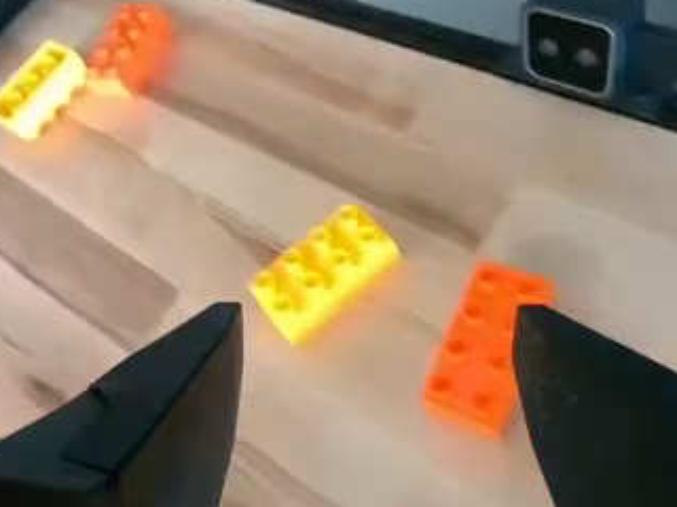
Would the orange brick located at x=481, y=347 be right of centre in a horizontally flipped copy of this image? no
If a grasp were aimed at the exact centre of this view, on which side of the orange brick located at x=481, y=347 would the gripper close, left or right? left
